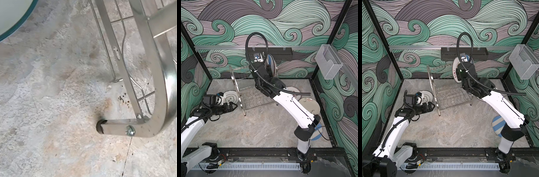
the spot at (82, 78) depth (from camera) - 28 cm
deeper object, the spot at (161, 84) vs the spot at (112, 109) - the spot at (112, 109)
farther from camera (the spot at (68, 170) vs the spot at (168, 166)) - the spot at (168, 166)
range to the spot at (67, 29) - 28 cm
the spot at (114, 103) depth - 29 cm
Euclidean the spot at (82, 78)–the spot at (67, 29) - 6 cm
